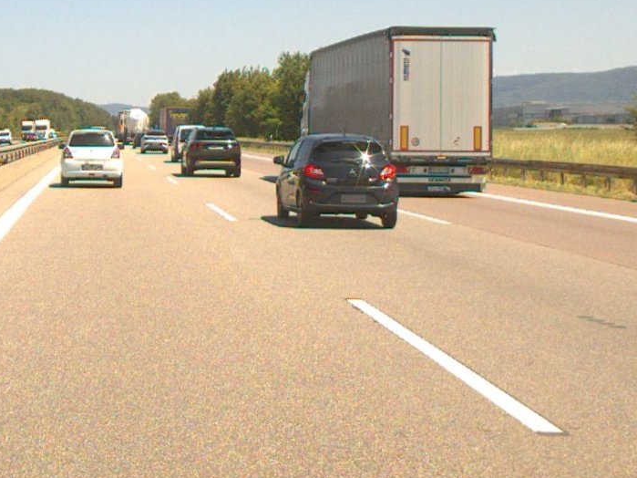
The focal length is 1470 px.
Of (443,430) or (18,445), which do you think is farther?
(443,430)

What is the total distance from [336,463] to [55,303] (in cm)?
641

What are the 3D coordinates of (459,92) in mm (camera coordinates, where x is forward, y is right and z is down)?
(35964, 3374, -3367)

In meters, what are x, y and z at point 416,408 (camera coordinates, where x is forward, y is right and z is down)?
(8.47, 0.54, 0.89)

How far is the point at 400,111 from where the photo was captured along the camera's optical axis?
35459 mm

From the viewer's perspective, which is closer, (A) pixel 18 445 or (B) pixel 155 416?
(A) pixel 18 445

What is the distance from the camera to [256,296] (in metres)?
13.9

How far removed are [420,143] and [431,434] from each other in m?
28.4

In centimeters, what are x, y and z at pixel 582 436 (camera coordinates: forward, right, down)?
(783, 133, 95)

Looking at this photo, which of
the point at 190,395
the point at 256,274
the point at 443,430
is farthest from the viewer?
the point at 256,274

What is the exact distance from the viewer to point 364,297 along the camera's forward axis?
13896 mm

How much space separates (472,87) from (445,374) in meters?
26.7

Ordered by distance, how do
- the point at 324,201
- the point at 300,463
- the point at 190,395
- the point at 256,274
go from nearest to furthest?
the point at 300,463, the point at 190,395, the point at 256,274, the point at 324,201

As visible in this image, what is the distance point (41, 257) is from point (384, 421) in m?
10.2

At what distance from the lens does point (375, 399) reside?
875 cm

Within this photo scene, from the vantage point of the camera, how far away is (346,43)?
42.8 meters

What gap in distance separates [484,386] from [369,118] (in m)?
30.4

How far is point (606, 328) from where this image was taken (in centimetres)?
1240

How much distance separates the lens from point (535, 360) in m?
10.5

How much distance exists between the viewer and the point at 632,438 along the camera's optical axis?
26.0 feet

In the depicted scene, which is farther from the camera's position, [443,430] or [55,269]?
[55,269]

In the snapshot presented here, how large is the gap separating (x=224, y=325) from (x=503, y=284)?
185 inches

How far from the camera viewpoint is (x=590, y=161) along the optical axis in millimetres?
49532
